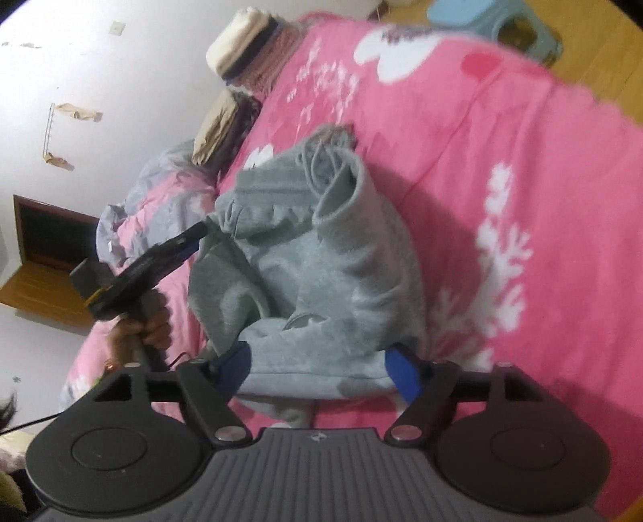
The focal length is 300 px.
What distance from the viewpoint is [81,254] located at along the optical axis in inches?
81.88

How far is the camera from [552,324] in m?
0.12

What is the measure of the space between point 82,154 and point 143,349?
2002 mm

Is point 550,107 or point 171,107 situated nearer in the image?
point 550,107

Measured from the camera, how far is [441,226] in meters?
0.20

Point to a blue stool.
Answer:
(496, 17)

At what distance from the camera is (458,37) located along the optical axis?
0.22 m

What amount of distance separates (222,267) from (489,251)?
0.822 feet

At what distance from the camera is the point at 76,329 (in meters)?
1.89

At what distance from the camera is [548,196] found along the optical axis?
0.13 meters

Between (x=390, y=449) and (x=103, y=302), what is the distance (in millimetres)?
354

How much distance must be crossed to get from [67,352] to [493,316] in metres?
2.74

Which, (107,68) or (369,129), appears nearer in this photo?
(369,129)

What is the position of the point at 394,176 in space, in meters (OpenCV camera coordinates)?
(0.066, -0.090, 0.250)

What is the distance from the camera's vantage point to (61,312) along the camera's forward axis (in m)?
1.75

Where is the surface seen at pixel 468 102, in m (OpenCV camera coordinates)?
(0.120, -0.142, 0.192)

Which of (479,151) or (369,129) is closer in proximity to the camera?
(479,151)

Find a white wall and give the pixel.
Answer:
[100,60]

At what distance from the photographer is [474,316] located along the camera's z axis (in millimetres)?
165
